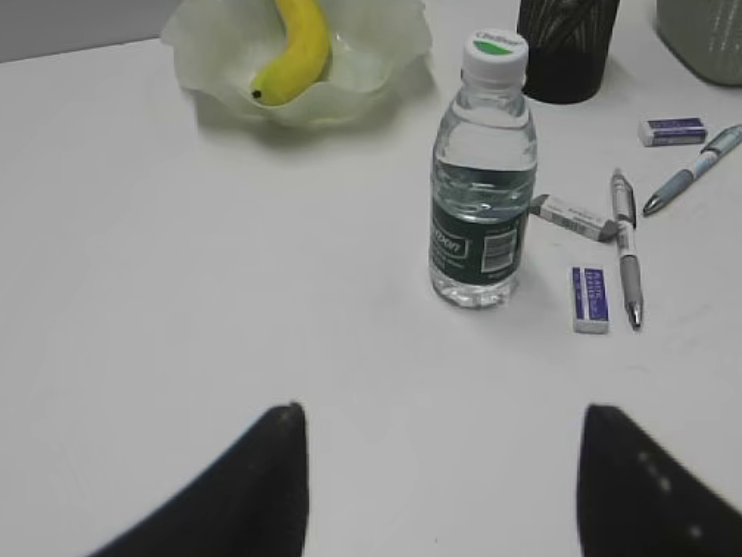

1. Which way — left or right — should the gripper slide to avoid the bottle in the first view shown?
left
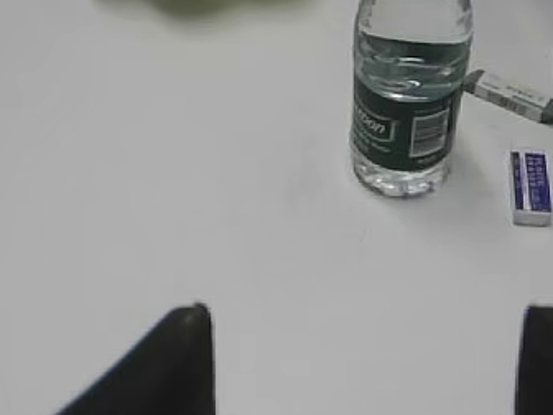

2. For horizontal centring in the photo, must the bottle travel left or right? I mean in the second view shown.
left
